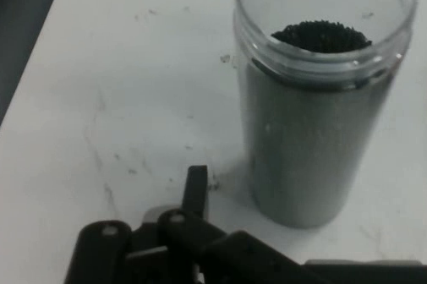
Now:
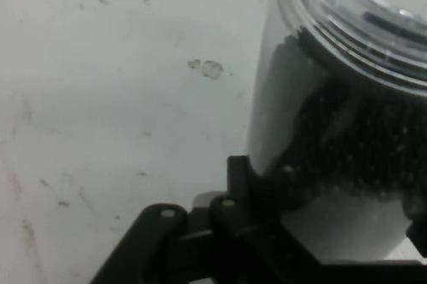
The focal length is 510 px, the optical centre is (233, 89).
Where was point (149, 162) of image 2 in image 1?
[192, 139]
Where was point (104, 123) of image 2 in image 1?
[158, 110]
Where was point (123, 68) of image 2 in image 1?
[170, 66]
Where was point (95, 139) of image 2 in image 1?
[151, 123]
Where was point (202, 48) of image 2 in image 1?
[231, 45]
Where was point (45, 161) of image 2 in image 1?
[116, 140]
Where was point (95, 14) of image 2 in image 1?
[147, 23]
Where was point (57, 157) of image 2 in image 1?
[125, 137]
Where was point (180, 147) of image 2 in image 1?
[215, 126]
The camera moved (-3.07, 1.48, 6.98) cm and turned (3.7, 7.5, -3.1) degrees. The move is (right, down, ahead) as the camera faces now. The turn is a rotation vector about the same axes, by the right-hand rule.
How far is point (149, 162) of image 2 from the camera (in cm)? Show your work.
Match in image 1: (192, 139)
Lens distortion: small
With the camera's turn undone = (192, 139) rotated by (-3.7, -7.5, 3.1) degrees = (119, 170)
Shift in x = 119 − 149 = -30 px
Pixels from centre = 119 − 233 = -114 px
Depth = (focal length × move right − pixels from centre × move ahead) ÷ shift = (510 × (-3.07) − (-114) × 6.98) ÷ (-30) = (-1565.7 − (-795.72)) ÷ (-30) = -769.98 ÷ (-30) = 25.7 cm
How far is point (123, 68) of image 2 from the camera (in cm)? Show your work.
Match in image 1: (170, 66)
Lens distortion: small
With the camera's turn undone = (170, 66) rotated by (-3.7, -7.5, 3.1) degrees = (101, 94)
Shift in y = 94 − 68 = 26 px
Pixels from centre = 94 − 89 = 5 px
Depth = (focal length × move down − pixels from centre × move ahead) ÷ shift = (510 × 1.48 − 5 × 6.98) ÷ 26 = (754.8 − 34.9) ÷ 26 = 719.9 ÷ 26 = 27.7 cm
